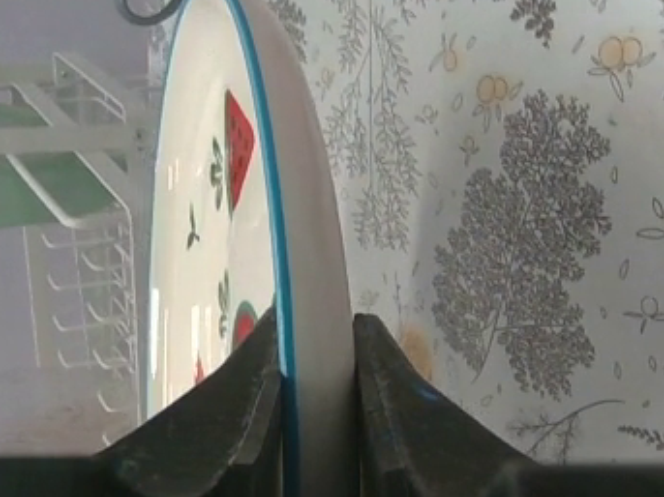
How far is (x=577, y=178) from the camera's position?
0.893 ft

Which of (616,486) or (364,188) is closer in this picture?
(616,486)

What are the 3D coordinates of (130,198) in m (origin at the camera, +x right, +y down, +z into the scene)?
(-0.098, -0.025, 0.370)

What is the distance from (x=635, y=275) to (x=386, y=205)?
14.2 centimetres

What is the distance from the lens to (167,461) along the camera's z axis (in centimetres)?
7.6

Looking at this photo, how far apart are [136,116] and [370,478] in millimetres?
377

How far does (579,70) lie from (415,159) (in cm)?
10.0

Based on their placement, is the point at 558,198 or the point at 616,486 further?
the point at 558,198

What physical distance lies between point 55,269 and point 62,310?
3.9cm

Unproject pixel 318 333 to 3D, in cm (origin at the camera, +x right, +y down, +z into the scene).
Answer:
(-0.2, 1.2, 11.2)

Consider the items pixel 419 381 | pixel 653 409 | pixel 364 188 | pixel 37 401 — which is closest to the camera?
pixel 419 381

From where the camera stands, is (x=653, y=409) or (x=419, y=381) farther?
(x=653, y=409)

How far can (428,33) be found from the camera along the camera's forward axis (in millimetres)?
324

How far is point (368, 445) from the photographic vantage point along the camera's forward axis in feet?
0.29

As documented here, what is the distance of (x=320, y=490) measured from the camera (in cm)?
10.7

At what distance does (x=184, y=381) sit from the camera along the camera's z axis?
26.5 cm

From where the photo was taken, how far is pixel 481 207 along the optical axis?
0.32 meters

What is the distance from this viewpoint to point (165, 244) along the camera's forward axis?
268 mm

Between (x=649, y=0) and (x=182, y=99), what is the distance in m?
0.15

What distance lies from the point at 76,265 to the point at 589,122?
48.8 cm

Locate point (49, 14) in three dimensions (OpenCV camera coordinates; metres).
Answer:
(-0.219, -0.182, 0.583)

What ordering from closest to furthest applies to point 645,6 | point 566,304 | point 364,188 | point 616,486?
1. point 616,486
2. point 645,6
3. point 566,304
4. point 364,188

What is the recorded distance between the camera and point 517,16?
0.28 metres
